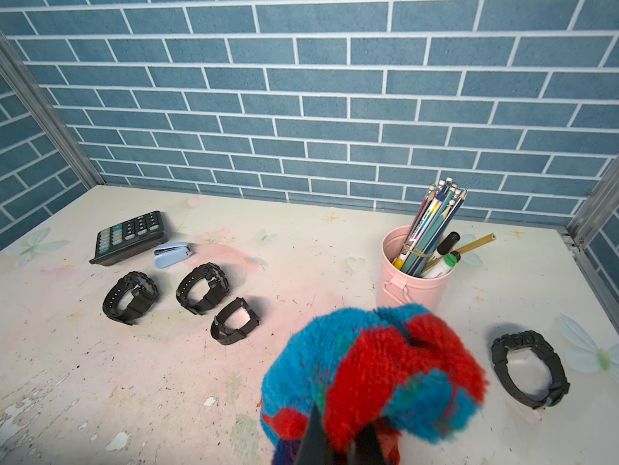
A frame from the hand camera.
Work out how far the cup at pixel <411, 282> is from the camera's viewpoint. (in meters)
It's 0.305 meters away.

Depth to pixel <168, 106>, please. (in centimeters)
Close to 60.1 centimeters.

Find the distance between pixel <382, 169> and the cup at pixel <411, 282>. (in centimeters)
Close to 30.8 centimeters.

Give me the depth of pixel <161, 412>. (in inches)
I'd say 13.3 inches.

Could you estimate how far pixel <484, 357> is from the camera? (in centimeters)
It's roughly 33.5 centimeters from the lens.

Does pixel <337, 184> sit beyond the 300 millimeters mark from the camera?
yes

